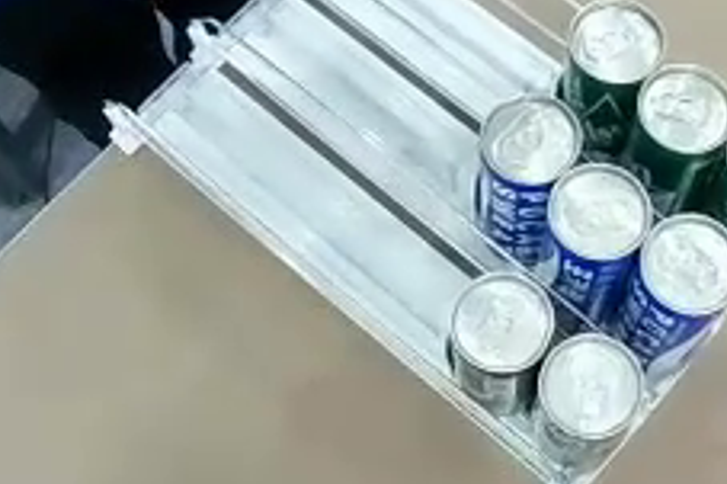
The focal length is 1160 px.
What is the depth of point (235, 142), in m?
0.75
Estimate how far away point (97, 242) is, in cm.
74.0
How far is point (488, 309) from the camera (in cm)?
56.6
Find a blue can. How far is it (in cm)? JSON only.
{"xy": [600, 216], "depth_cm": 55.8}
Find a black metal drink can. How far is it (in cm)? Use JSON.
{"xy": [613, 40], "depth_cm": 59.5}
